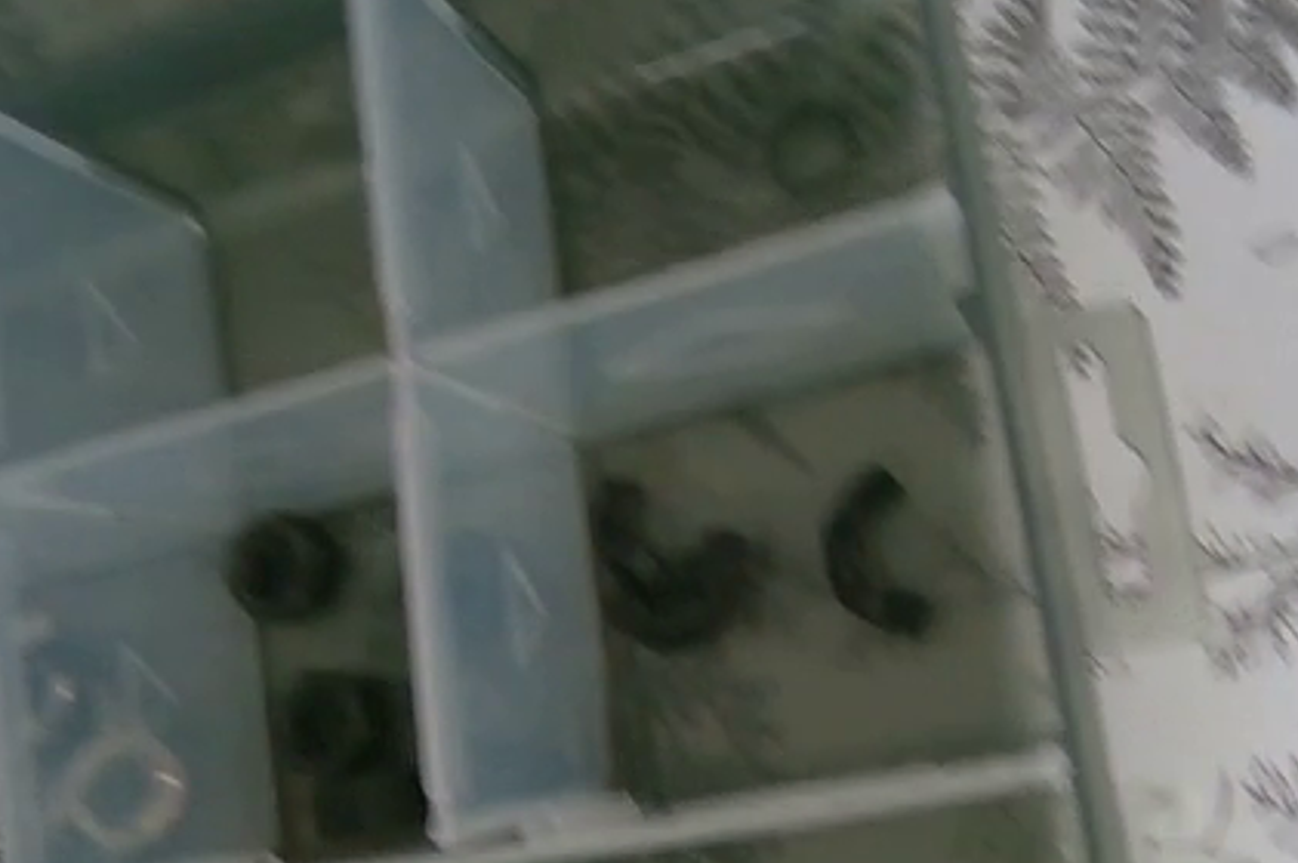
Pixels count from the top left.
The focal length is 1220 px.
The small black nut seen at (x=285, y=562) is at a depth of 21.7 centimetres.
To grasp the small black nut seen at (x=285, y=562), the gripper must open about 2.1 centimetres.
